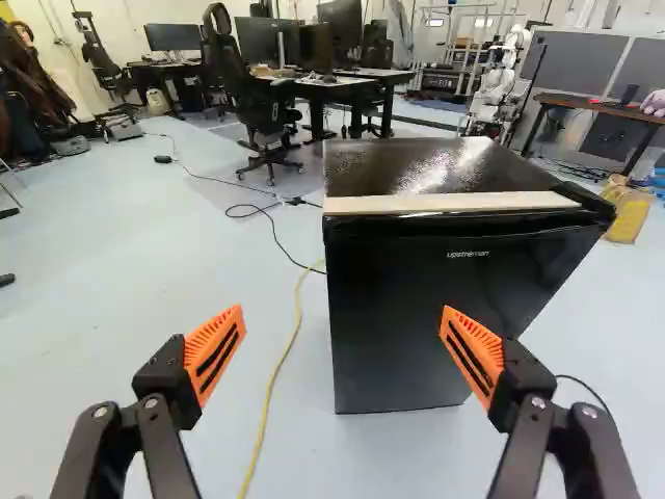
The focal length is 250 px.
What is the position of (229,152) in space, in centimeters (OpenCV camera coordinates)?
(-134.1, -127.7, 287.1)

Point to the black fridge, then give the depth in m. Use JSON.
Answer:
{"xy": [416, 311], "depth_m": 0.499}

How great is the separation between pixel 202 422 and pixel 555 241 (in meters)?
1.10

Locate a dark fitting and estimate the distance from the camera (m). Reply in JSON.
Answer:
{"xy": [584, 199], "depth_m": 0.403}

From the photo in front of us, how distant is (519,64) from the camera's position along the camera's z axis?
7.688 feet

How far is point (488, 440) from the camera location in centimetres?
80.6

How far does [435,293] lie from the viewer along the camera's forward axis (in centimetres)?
46.6

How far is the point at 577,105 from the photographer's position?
2083 mm

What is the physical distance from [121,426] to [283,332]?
41.22 inches

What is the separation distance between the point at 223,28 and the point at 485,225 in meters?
2.02

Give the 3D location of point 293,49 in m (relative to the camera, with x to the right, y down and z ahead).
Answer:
(-0.448, -1.894, 2.166)

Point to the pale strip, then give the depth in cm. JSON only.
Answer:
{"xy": [448, 203], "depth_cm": 40.6}

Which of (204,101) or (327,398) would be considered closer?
(327,398)

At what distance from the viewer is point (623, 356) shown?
104.6 centimetres

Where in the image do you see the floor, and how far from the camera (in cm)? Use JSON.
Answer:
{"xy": [157, 260], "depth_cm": 145.3}

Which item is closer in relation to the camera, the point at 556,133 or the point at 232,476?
the point at 232,476

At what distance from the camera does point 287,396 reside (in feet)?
2.95

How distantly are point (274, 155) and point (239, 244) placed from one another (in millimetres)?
1422

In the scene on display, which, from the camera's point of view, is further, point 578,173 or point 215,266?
point 578,173

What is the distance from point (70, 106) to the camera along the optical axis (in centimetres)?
283.4

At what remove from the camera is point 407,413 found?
0.86 metres
